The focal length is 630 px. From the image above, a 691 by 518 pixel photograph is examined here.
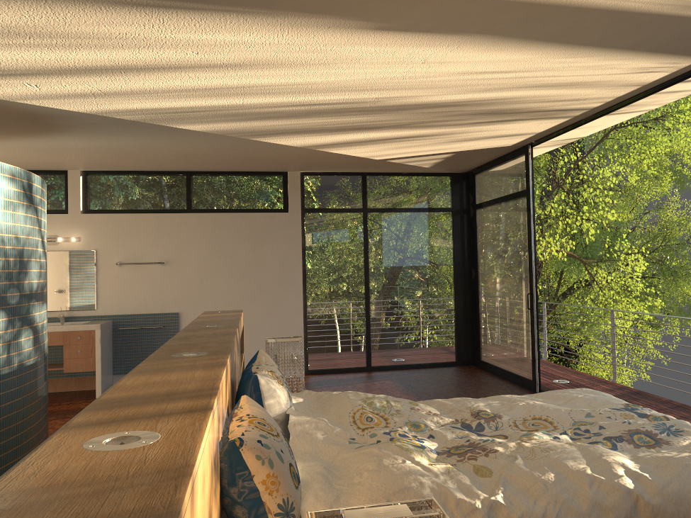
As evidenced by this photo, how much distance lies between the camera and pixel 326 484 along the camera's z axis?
77.7 inches

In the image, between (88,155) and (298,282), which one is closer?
(88,155)

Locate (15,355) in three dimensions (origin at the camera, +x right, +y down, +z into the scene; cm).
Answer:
(-127, 37, 253)

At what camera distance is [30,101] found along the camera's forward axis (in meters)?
2.36

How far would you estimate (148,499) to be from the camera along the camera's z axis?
930mm

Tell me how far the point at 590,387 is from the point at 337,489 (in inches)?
198

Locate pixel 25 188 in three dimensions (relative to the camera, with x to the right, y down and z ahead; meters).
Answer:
(-1.30, -0.29, 2.64)

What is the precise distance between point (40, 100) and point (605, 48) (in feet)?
8.07

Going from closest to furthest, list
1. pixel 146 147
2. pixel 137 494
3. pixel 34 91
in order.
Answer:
pixel 137 494, pixel 34 91, pixel 146 147

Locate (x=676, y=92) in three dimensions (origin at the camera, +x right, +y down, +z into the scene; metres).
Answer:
(2.53, -1.27, 4.60)

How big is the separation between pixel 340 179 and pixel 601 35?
5271 mm

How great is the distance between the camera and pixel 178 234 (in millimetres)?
7419

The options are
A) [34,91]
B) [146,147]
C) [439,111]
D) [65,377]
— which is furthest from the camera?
[65,377]

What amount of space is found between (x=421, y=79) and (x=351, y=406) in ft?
5.07

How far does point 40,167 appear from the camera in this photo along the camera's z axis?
6.76 m

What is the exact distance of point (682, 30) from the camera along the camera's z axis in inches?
111

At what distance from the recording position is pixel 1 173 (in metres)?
2.45

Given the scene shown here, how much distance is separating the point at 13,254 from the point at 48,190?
17.3 ft

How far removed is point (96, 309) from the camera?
7270mm

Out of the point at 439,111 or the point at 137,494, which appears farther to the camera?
the point at 439,111

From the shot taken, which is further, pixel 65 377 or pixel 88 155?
pixel 65 377

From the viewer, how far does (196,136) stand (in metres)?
3.53

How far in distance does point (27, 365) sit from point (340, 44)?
178 cm
